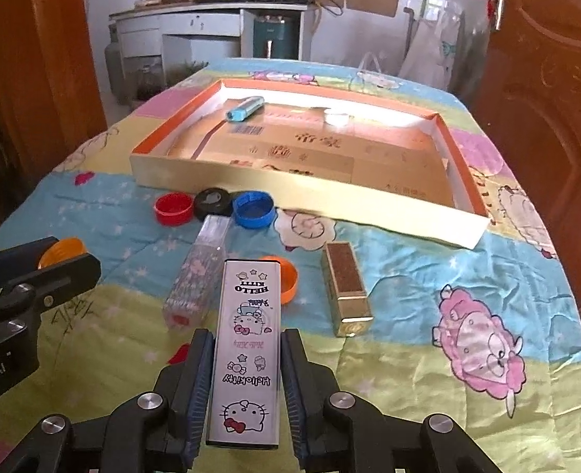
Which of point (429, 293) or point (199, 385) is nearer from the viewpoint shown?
point (199, 385)

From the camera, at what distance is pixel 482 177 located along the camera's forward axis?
33.7 centimetres

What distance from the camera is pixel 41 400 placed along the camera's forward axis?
0.399ft

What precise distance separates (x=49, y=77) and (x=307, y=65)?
521 millimetres

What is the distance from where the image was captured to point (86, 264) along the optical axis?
0.13 m

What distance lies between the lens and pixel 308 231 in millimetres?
237

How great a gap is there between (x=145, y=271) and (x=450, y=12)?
7.582 ft

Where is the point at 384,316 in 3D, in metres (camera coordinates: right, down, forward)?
(0.057, 0.047, 0.187)

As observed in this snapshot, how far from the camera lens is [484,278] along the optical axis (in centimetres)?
21.7

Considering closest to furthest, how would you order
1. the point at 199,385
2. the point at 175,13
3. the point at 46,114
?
1. the point at 199,385
2. the point at 46,114
3. the point at 175,13

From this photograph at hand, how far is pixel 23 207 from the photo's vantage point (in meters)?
0.23

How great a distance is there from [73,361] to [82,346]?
11 millimetres

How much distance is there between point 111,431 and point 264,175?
0.20 meters

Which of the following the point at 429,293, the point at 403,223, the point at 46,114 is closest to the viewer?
the point at 429,293

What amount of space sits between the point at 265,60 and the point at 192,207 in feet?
1.83

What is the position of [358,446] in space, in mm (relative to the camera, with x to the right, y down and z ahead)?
(17, 47, 61)

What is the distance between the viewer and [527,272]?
228 millimetres

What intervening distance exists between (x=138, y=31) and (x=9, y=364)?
2.12 m

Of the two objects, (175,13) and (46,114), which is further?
(175,13)

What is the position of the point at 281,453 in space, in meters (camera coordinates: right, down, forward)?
(-0.001, 0.099, 0.125)

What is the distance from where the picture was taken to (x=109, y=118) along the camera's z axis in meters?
1.92

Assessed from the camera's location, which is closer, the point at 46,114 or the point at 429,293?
the point at 429,293

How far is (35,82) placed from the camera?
230 millimetres
